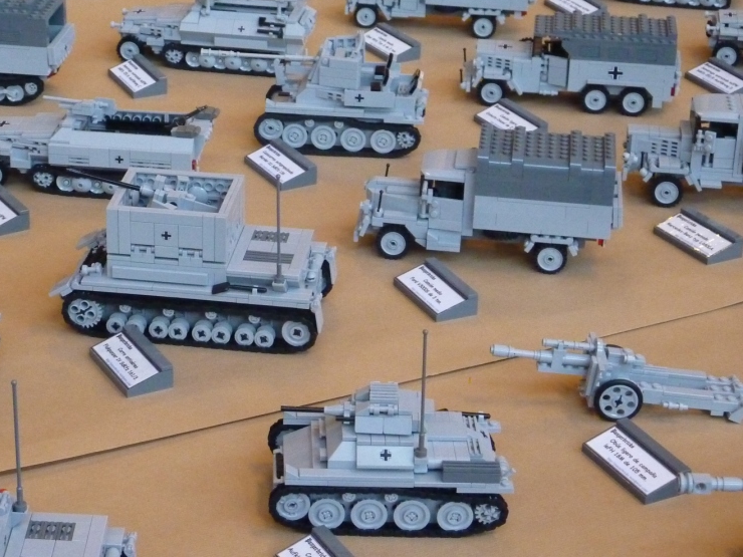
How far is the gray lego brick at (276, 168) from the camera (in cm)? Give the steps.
Edge pixels: (263, 145), (312, 185)
Physical size ≈ 5.1 cm
Size in the image = √((312 - 263)² + (185 - 145)²) = 63 px
Focal length ≈ 1870 px
Depth = focal length · physical size / size in the image = 1870 · 5.1 / 63 = 151.4 cm
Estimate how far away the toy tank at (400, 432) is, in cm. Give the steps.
Edge pixels: (268, 434), (499, 432)
Physical size ≈ 13.2 cm
Size in the image = √((499 - 268)² + (434 - 432)²) = 231 px
Depth = focal length · physical size / size in the image = 1870 · 13.2 / 231 = 106.9 cm
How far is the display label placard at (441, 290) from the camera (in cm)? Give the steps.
Edge pixels: (413, 268), (468, 316)
Physical size ≈ 5.2 cm
Size in the image = √((468 - 413)² + (316 - 268)²) = 73 px
Depth = focal length · physical size / size in the image = 1870 · 5.2 / 73 = 133.2 cm
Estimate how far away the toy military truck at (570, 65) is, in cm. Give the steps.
Edge pixels: (463, 61), (681, 69)
Physical size ≈ 19.3 cm
Size in the image = √((681 - 463)² + (69 - 61)²) = 218 px
Depth = focal length · physical size / size in the image = 1870 · 19.3 / 218 = 165.6 cm
